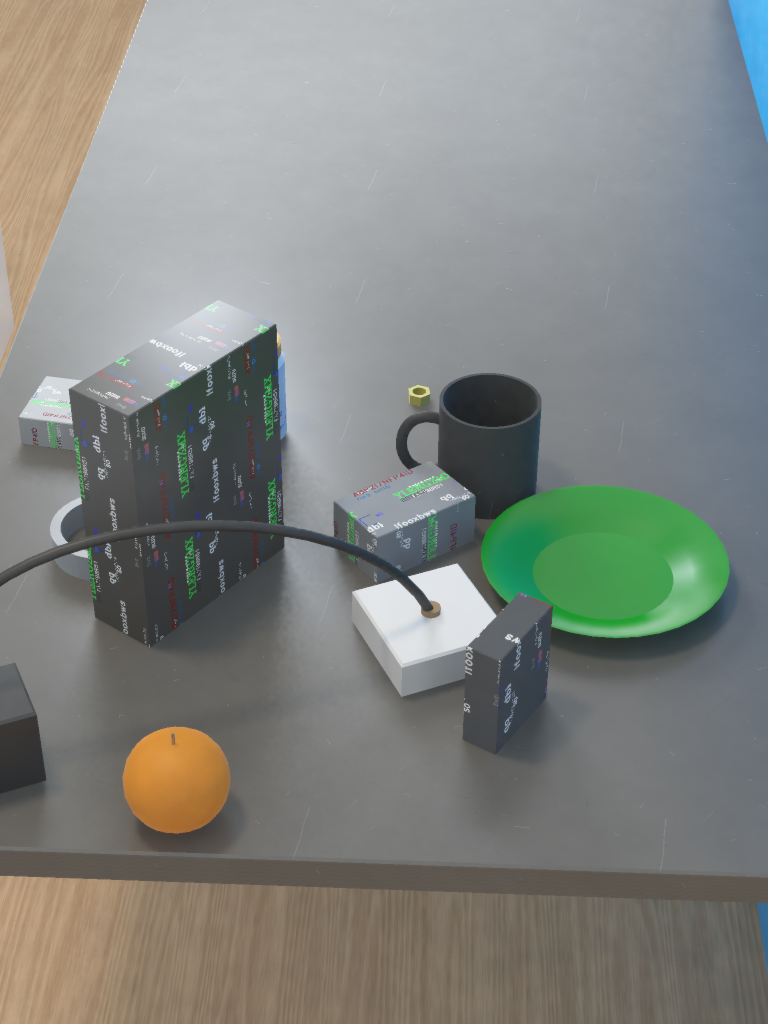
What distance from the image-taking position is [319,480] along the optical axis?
1648mm

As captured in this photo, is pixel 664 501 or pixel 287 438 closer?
pixel 664 501

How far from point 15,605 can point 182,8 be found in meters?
1.276

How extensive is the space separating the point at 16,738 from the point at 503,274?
0.846 meters

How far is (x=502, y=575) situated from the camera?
1515 millimetres

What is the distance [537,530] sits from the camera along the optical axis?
157.4cm

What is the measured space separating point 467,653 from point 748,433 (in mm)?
499

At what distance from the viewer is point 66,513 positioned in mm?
1568

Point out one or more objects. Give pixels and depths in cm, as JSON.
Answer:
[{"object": "nut", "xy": [419, 395], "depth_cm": 174.1}, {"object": "mug", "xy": [482, 450], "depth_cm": 156.1}]

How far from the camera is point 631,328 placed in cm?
185.9

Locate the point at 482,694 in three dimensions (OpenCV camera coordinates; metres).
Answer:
(0.071, 0.132, 1.344)

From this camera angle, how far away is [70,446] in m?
1.681

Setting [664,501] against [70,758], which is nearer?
[70,758]

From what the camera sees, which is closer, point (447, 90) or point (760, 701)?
point (760, 701)

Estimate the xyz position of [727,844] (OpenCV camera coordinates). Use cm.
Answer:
(24.0, 23.2, 130.0)

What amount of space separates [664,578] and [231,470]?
36.7cm

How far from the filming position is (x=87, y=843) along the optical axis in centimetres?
129.9

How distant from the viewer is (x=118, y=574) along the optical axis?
4.733 feet
